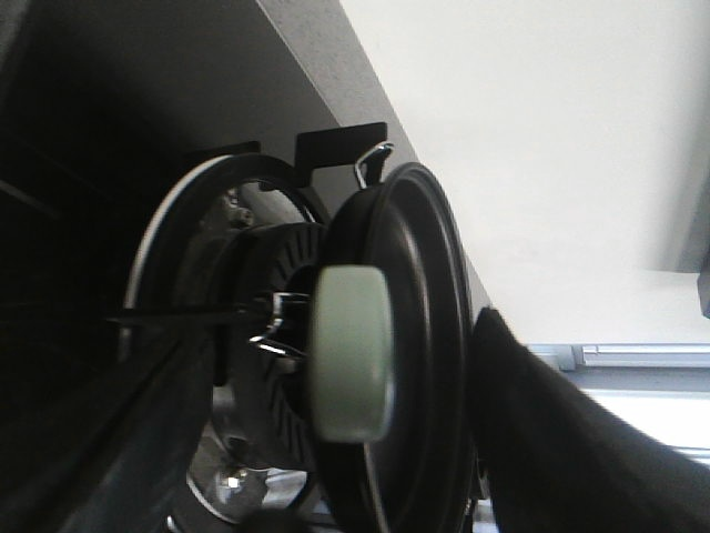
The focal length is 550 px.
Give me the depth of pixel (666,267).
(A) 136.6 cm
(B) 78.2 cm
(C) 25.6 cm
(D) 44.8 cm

B

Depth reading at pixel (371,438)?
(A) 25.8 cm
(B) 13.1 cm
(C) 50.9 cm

B

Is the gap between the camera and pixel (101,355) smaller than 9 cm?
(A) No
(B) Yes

A

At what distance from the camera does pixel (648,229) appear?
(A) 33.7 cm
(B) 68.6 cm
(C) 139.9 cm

B

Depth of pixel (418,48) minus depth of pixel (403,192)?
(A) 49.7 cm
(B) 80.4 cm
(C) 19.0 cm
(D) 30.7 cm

C

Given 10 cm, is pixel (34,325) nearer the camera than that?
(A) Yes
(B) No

B

